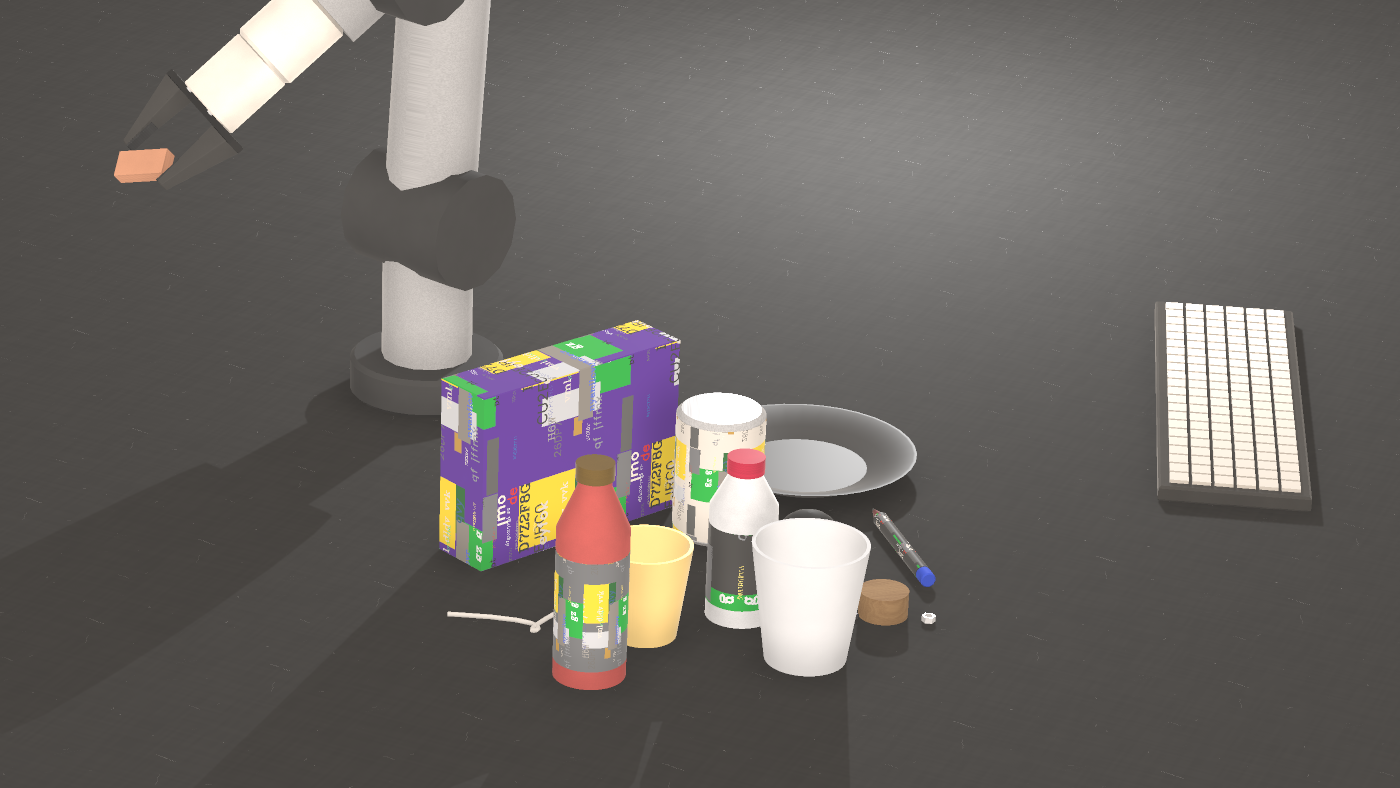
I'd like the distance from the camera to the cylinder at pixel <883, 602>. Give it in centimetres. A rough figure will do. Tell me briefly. About 309 cm.
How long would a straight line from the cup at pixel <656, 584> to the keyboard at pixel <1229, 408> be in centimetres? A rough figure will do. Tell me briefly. About 71 cm.
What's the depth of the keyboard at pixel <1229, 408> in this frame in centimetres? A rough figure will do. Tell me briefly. I'd estimate 349 cm.
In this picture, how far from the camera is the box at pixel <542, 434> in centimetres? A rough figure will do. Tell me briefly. 315 cm.
